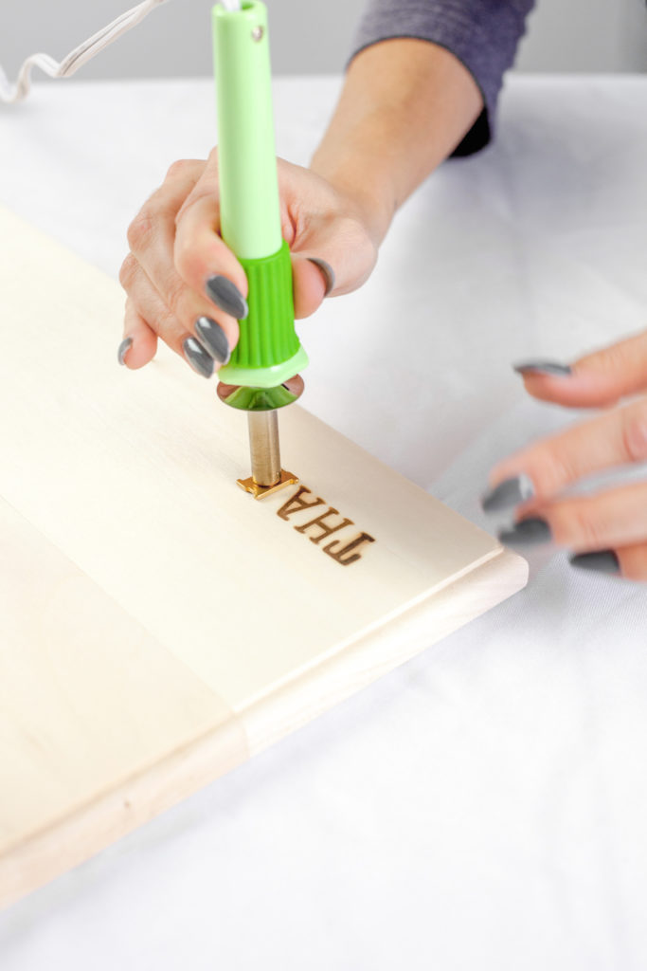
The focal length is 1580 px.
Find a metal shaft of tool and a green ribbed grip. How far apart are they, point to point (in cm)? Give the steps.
Metal shaft of tool: at (264, 448), depth ≈ 51.5 cm
Green ribbed grip: at (267, 327), depth ≈ 47.5 cm
Offset across the image ≈ 3.5 cm
Depth offset = 51.5 - 47.5 = 4.0 cm
Total distance = sqrt(offset across the image^2 + depth offset^2) = sqrt(3.5^2 + 4.0^2) = 5.3 cm
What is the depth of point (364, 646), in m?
0.476
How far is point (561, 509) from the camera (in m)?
0.468
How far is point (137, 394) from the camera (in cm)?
57.1
